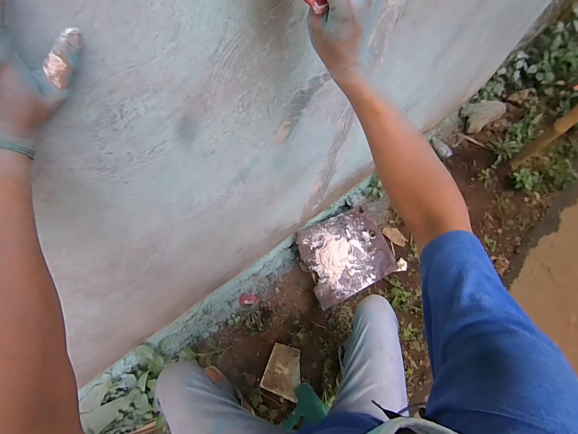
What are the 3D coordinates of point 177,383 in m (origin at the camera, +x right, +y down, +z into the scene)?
(-0.269, 0.399, 0.633)

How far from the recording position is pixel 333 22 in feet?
0.933

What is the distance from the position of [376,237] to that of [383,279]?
0.193m

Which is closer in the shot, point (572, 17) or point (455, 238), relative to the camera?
point (455, 238)

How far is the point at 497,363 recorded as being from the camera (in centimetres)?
20.9

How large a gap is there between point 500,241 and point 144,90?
65.77 inches

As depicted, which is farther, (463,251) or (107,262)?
(107,262)

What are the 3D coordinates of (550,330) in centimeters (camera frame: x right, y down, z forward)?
(120.3, 52.1, 121.0)

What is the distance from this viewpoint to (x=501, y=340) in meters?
0.220

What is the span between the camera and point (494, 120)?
1.611 meters

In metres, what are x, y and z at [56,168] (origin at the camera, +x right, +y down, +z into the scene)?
(-0.289, -0.061, 0.328)

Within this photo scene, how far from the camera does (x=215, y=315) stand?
44.74 inches

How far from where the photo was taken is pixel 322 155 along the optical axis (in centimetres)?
80.0

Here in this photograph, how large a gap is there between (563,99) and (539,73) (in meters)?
0.307

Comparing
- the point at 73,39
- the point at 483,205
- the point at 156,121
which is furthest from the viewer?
the point at 483,205

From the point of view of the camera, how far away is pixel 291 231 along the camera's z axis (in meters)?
1.205

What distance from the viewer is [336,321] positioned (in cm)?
114.5

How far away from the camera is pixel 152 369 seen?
3.132ft

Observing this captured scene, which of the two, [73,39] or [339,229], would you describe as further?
[339,229]

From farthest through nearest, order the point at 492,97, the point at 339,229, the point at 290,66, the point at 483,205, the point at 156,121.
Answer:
the point at 492,97
the point at 483,205
the point at 339,229
the point at 290,66
the point at 156,121

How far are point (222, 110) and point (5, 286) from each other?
342mm

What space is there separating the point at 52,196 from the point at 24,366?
25.8cm

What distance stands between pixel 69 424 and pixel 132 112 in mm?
324
